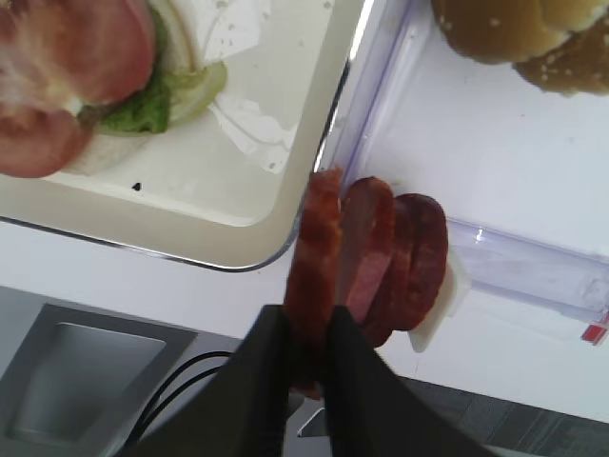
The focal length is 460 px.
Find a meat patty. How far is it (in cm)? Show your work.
Location: (368, 213)
Endpoints: (361, 323), (370, 178)
Span in the image = sqrt((370 - 361)^2 + (323 - 178)^2) = 145 px
Real span: about 5.8 cm
Depth = focal length * real span / span in the image = 460 * 5.8 / 145 = 18.4 cm
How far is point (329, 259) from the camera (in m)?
0.11
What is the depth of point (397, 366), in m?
0.28
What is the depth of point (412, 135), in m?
0.21
